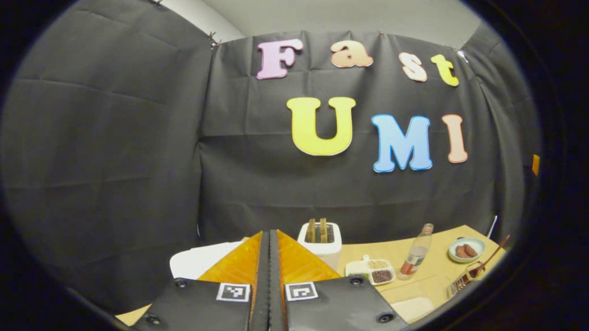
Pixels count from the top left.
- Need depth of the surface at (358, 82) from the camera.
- Approx. 34.4 in
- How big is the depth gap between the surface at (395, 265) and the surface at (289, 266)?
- Approx. 16.0 in
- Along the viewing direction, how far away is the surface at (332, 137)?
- Approx. 35.0 in
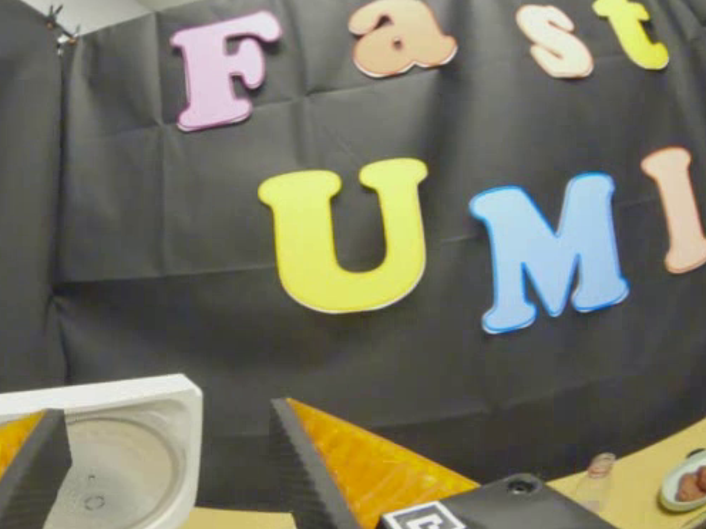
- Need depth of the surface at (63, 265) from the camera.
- Approx. 38.7 in
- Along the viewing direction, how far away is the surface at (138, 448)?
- Approx. 16.6 in
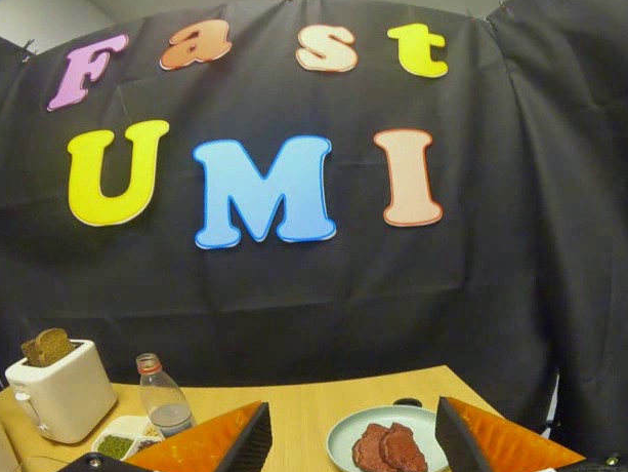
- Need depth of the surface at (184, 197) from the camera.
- Approx. 31.3 in
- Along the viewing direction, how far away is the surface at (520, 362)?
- Approx. 26.5 in
